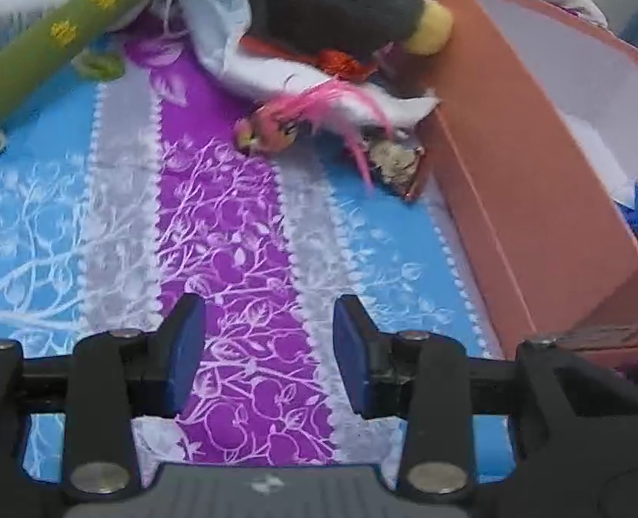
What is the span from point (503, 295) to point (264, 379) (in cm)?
17.2

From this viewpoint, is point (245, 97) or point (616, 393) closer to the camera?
point (616, 393)

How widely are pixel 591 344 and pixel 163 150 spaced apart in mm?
296

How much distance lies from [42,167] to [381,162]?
0.745ft

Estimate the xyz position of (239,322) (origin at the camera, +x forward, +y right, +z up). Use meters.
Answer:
(0.292, -0.040, -0.033)

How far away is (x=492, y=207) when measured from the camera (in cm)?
38.1

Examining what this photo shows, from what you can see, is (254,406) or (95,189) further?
(95,189)

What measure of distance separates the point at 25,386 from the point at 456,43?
1.406 feet

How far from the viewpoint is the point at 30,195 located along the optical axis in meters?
0.282

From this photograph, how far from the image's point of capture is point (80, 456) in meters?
0.066

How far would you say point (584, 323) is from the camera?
30.4cm

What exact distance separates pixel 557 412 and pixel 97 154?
0.986 feet

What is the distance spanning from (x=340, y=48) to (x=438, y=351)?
0.375 meters

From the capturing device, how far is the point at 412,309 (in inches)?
13.51

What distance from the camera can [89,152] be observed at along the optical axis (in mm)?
314

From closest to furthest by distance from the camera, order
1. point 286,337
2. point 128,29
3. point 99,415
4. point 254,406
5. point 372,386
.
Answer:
point 99,415, point 372,386, point 254,406, point 286,337, point 128,29

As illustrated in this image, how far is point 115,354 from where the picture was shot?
96 millimetres

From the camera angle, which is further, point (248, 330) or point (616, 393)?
point (248, 330)

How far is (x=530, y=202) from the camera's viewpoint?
1.139 feet

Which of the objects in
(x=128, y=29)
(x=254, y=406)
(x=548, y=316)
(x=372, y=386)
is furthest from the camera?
(x=128, y=29)

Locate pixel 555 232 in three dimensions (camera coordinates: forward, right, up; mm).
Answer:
(326, 143, 12)

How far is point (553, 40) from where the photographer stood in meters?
0.545

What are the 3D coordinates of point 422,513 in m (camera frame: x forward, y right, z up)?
(0.059, 0.012, -0.029)
